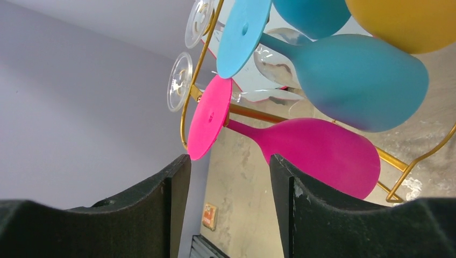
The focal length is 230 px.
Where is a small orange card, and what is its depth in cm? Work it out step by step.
Location: (209, 212)
Edges: (208, 228), (210, 204)
Size in the image = √((210 - 208)² + (228 - 204)²) = 24 px
Actual size ≈ 8.7 cm
Depth = focal length · actual size / size in the image = 230 · 8.7 / 24 = 83.4 cm
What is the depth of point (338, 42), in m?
0.186
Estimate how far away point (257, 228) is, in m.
0.641
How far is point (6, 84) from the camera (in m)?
0.740
